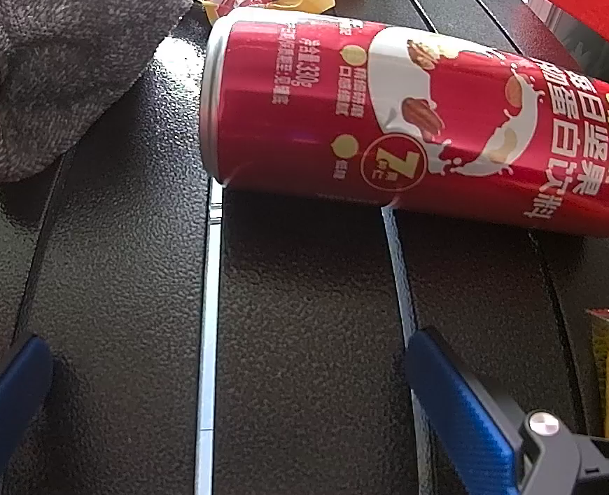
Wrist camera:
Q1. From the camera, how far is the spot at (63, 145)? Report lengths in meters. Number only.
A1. 0.140

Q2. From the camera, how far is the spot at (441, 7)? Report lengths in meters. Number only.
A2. 0.248

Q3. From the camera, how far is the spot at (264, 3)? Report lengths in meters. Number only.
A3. 0.194

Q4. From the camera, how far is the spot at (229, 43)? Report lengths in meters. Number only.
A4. 0.104

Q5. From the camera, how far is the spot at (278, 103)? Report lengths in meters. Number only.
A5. 0.106

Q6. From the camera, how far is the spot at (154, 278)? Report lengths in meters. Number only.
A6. 0.126

